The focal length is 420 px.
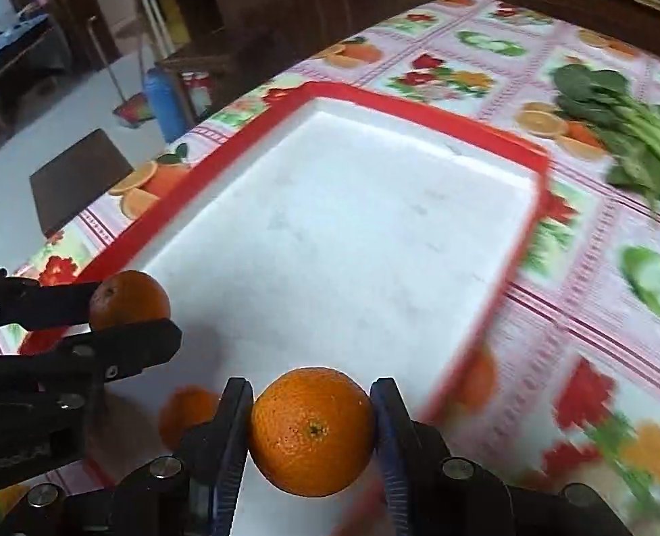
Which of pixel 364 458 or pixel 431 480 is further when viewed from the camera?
pixel 364 458

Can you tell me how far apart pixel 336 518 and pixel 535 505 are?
4.38 inches

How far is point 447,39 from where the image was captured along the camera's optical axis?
0.410 metres

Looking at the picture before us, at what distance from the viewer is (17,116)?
2.591 metres

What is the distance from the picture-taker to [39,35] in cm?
237.2

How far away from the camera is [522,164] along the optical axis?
9.80 inches

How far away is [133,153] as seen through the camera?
177.2 centimetres

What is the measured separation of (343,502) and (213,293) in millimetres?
135

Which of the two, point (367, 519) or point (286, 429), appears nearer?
point (286, 429)

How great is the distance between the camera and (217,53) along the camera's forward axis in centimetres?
125.0

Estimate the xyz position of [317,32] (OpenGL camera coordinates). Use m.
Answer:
(-0.033, 0.835, -1.305)

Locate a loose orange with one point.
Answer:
[188, 414]

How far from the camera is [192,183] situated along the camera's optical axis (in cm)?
26.8

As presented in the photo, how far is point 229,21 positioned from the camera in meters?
1.412

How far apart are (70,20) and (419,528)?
152.97 inches

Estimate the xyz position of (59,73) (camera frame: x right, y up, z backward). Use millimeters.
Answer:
(-2389, 1786, -2843)

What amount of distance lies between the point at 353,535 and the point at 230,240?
184mm

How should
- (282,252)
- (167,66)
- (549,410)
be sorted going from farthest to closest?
(167,66)
(282,252)
(549,410)
